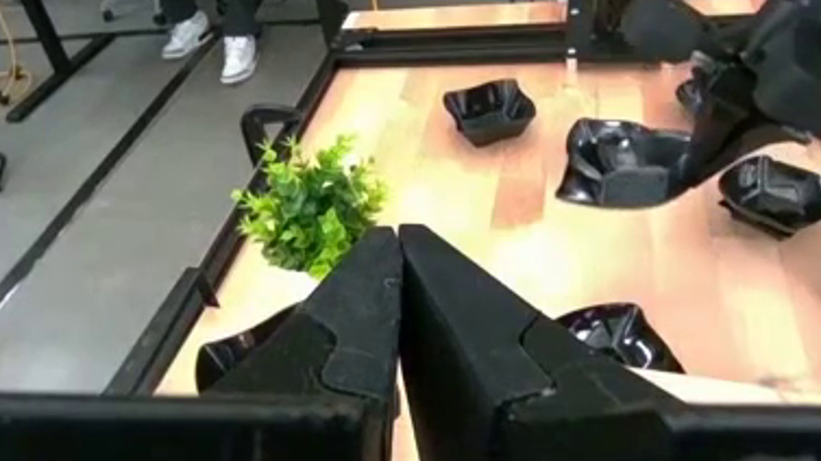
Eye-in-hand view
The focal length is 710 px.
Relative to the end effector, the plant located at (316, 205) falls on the left.
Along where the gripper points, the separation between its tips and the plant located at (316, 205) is 0.400 metres.
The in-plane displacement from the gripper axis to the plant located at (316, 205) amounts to 0.022 metres to the left and 0.182 metres down.
